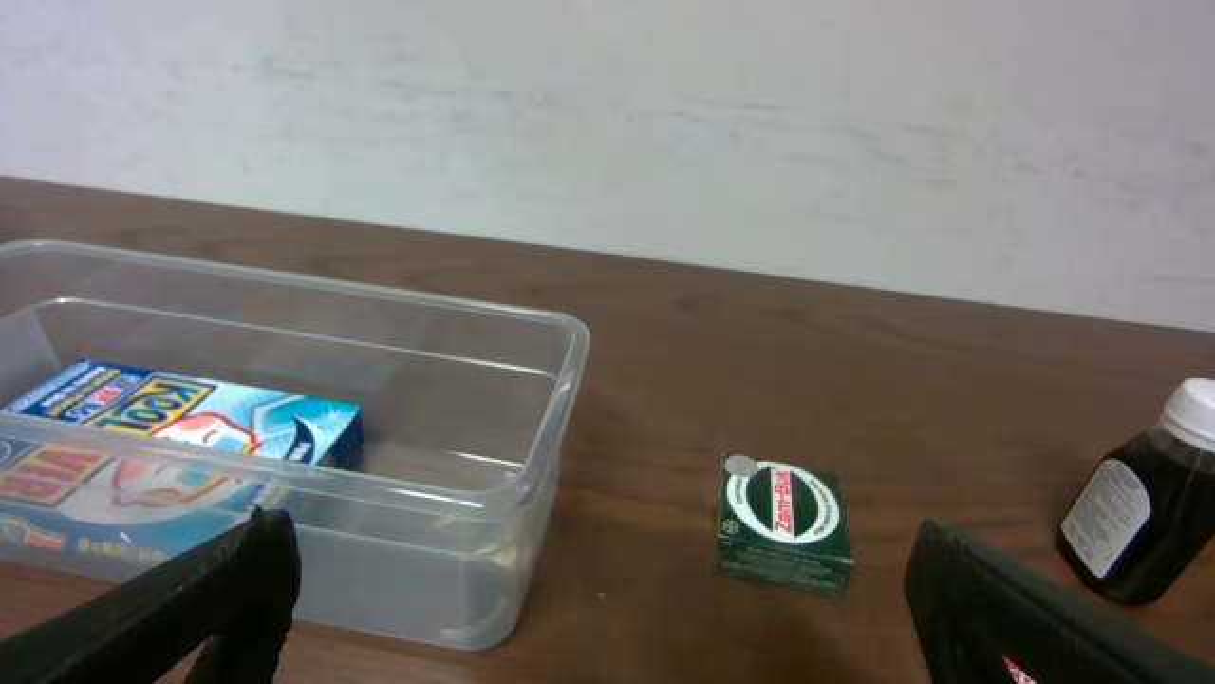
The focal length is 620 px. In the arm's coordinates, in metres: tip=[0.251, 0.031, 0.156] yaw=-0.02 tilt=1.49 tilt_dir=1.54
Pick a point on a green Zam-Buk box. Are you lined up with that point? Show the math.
Green Zam-Buk box: pixel (783, 531)
Where the gripper would land if it went straight down: below the image
Gap right in the image ~ 0.090 m
Gap up in the image ~ 0.145 m
Image right, in the arm's axes = (cos(yaw), sin(yaw)) = (cos(-0.02), sin(-0.02)) = (1.000, -0.020)
Image up, in the arm's axes = (-sin(yaw), cos(yaw)) = (0.020, 1.000)
Move = gap right * image right + gap up * image up = 0.090 * (1.000, -0.020) + 0.145 * (0.020, 1.000) = (0.093, 0.143) m
New position = tip + move = (0.251, 0.031) + (0.093, 0.143) = (0.344, 0.174) m
Length of the move = sqrt(0.093**2 + 0.143**2) = 0.171 m
Lined up (within 0.02 m)? 0.171 >= 0.02, so no
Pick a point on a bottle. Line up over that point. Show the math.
Bottle: pixel (1136, 529)
Where the gripper would land if it went straight down: below the image
Gap right in the image ~ 0.252 m
Gap up in the image ~ 0.140 m
Image right, in the arm's axes = (cos(yaw), sin(yaw)) = (cos(-0.02), sin(-0.02)) = (1.000, -0.020)
Image up, in the arm's axes = (-sin(yaw), cos(yaw)) = (0.020, 1.000)
Move = gap right * image right + gap up * image up = 0.252 * (1.000, -0.020) + 0.140 * (0.020, 1.000) = (0.255, 0.135) m
New position = tip + move = (0.251, 0.031) + (0.255, 0.135) = (0.506, 0.166) m
Length of the move = sqrt(0.255**2 + 0.135**2) = 0.289 m
Already lined up (within 0.02 m)? 0.289 >= 0.02, so no
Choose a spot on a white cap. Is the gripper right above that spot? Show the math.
White cap: pixel (1187, 418)
Where the gripper would land if it went straight down: below the image
Gap right in the image ~ 0.258 m
Gap up in the image ~ 0.151 m
Image right, in the arm's axes = (cos(yaw), sin(yaw)) = (cos(-0.02), sin(-0.02)) = (1.000, -0.020)
Image up, in the arm's axes = (-sin(yaw), cos(yaw)) = (0.020, 1.000)
Move = gap right * image right + gap up * image up = 0.258 * (1.000, -0.020) + 0.151 * (0.020, 1.000) = (0.261, 0.146) m
New position = tip + move = (0.251, 0.031) + (0.261, 0.146) = (0.512, 0.177) m
Length of the move = sqrt(0.261**2 + 0.146**2) = 0.299 m
Lined up (within 0.02 m)? 0.299 >= 0.02, so no
